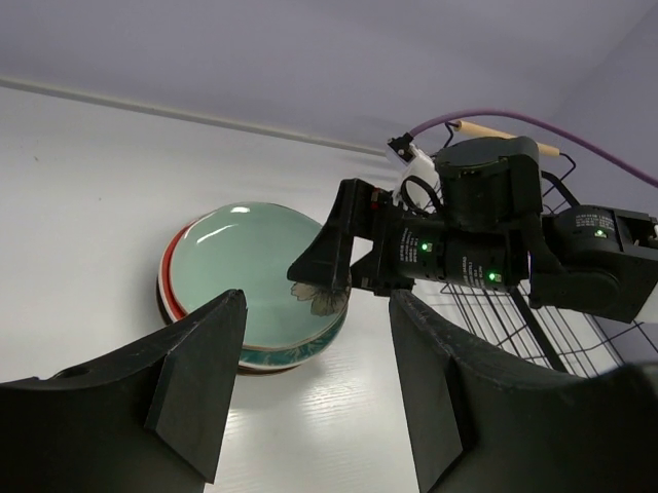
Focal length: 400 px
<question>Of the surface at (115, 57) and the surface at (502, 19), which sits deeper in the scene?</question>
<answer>The surface at (502, 19).</answer>
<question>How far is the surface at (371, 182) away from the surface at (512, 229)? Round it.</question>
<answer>48 centimeters.</answer>
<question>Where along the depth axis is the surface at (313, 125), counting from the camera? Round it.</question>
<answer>77 centimeters.</answer>
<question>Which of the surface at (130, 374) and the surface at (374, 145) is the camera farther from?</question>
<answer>The surface at (374, 145).</answer>
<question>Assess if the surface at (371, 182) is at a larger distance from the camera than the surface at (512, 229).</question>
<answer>Yes.</answer>
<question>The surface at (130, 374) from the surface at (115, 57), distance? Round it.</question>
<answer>66 centimeters.</answer>
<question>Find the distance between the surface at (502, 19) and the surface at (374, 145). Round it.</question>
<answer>32 centimeters.</answer>
